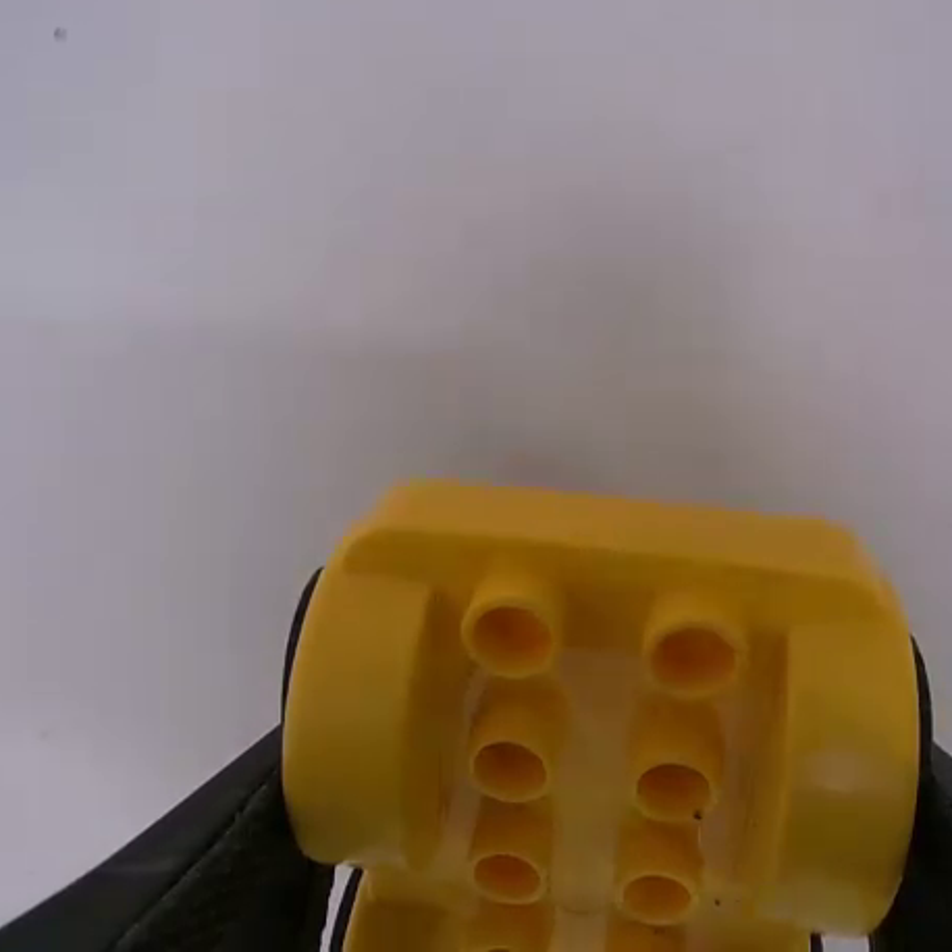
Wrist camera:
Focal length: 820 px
Operator: What is the distance that the fingertips are from the yellow block at (599, 684)?
Robot: 26 mm
